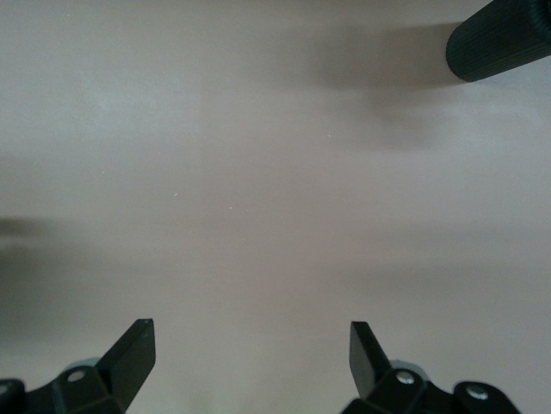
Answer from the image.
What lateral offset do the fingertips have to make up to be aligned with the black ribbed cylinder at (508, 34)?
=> From here, 283 millimeters to the right.
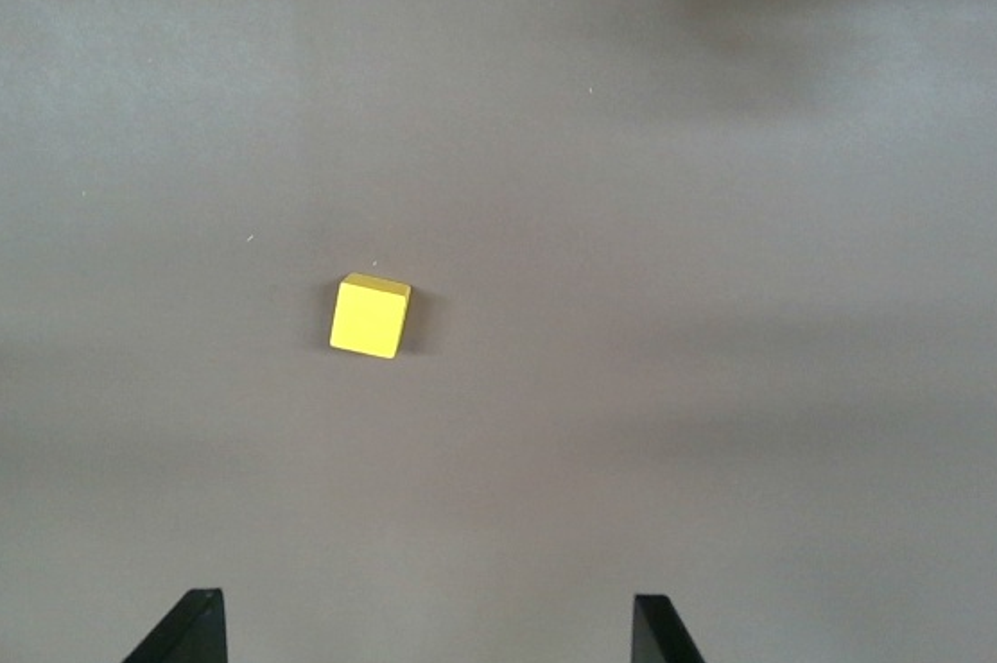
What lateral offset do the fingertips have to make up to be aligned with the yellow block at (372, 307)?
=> From here, 65 millimeters to the left.
